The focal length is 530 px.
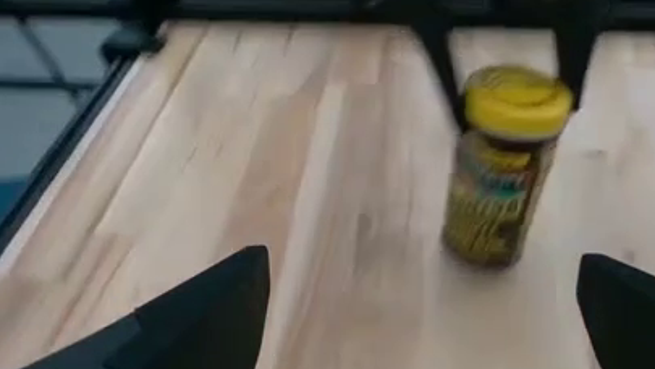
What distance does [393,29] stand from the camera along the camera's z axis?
1.696ft

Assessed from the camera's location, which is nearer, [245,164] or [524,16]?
[245,164]

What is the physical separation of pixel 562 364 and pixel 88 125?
1.305ft

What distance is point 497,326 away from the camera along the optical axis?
29.1 cm

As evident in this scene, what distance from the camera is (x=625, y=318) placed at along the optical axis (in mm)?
85

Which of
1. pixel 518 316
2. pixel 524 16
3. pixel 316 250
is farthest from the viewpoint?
pixel 524 16

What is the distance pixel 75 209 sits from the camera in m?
0.384

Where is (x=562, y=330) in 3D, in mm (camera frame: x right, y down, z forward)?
(133, 83, 284)

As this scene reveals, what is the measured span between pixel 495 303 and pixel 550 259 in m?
0.050

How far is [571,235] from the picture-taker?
32.7 cm

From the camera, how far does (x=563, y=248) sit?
1.054 feet

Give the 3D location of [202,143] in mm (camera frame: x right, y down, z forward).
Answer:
(-97, -32, 422)

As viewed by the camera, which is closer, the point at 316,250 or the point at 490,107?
the point at 490,107

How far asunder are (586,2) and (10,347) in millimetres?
351

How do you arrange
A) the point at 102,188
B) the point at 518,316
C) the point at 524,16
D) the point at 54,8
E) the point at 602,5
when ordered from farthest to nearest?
1. the point at 54,8
2. the point at 524,16
3. the point at 102,188
4. the point at 518,316
5. the point at 602,5

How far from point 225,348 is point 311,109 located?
1.204 feet

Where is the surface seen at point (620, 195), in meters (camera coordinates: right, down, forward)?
(0.205, 0.007, 0.347)

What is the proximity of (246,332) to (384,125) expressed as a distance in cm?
33.8

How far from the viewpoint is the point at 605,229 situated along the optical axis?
329 millimetres

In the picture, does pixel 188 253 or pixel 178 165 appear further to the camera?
pixel 178 165

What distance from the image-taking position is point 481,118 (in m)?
0.231

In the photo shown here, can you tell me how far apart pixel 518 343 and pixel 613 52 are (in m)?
0.323

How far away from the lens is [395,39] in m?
0.505
